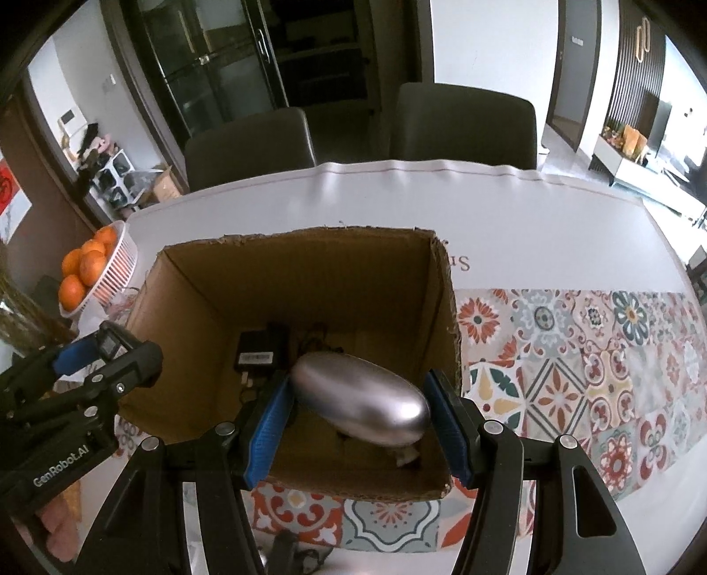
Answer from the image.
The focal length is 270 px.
**Quick check: how far is pixel (132, 373) from pixel (457, 405) (mm)? Format: JSON**
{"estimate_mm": 149}

**Quick check: how far is pixel (524, 136) from pixel (349, 508) (mm)? Format: JSON**
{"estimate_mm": 783}

**Quick check: how far is pixel (461, 277) from pixel (245, 507) (mm)? Format: JSON**
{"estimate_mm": 360}

**Estimate the distance between the camera and pixel (457, 405). I need it in mm. Format: JSON**
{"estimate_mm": 85}

**is the camera less than 1100mm away from pixel (349, 82)
Format: JSON**
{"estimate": false}

**Need depth of pixel (349, 508) from the camera. I need it in mm. Format: JSON**
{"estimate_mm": 204}

**i need the depth for pixel (132, 373)
I need it in mm. Format: JSON**
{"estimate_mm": 100}

